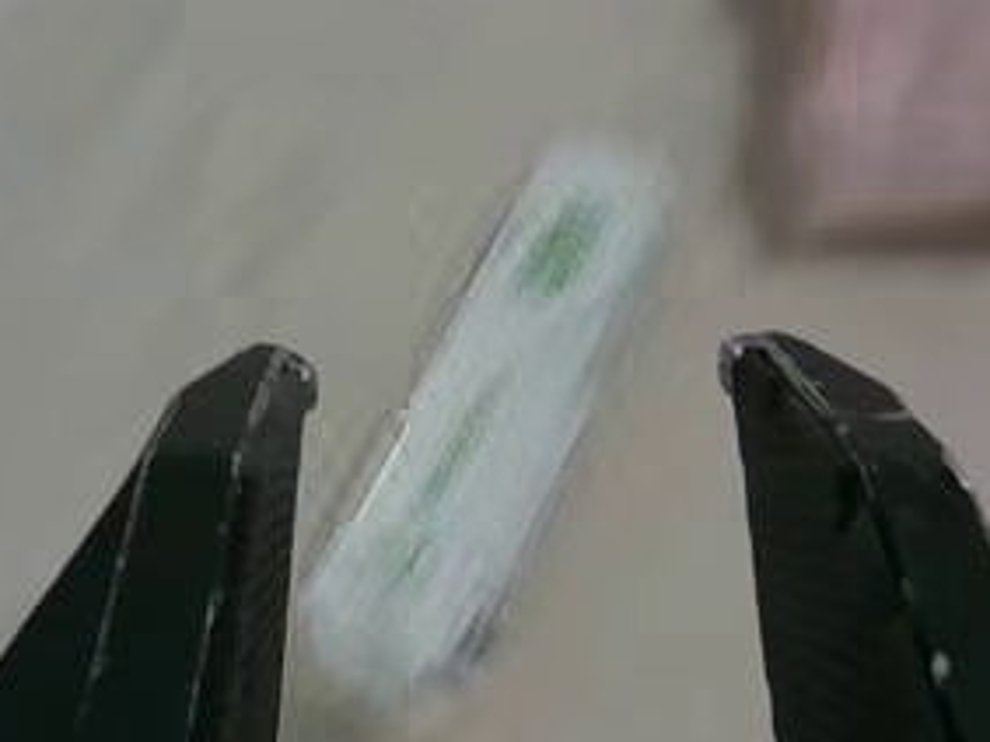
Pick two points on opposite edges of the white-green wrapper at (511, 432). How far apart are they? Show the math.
Actual span ≈ 4.2 cm
Opposite edges: (416, 380), (569, 464)
Span in the image = √((569 - 416)² + (464 - 380)²) = 175 px
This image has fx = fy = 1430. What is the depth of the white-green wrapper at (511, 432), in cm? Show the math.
Depth = focal length · actual span / span in the image = 1430 · 4.2 / 175 = 34.3 cm
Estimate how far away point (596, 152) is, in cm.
34.4
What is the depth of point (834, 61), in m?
0.316
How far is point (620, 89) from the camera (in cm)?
38.6
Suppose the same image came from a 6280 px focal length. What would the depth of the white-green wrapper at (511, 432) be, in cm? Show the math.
Depth = focal length · actual span / span in the image = 6280 · 4.2 / 175 = 150.7 cm
